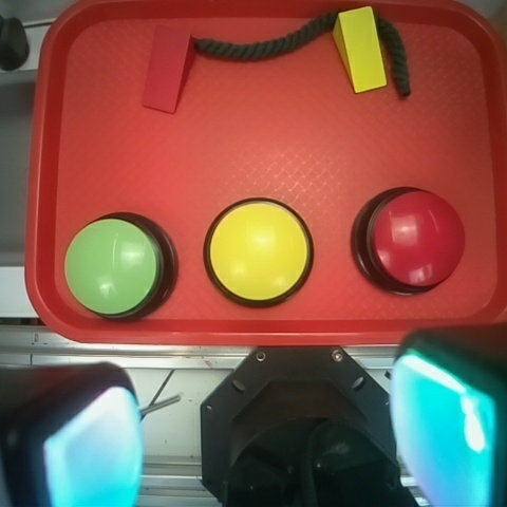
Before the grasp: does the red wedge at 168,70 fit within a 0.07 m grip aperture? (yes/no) yes
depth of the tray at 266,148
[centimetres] 28.6 cm
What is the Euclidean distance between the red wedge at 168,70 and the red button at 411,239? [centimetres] 23.3 cm
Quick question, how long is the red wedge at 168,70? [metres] 0.064 m
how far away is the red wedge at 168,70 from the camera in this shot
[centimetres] 27.6 cm
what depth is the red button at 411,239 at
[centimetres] 25.2 cm
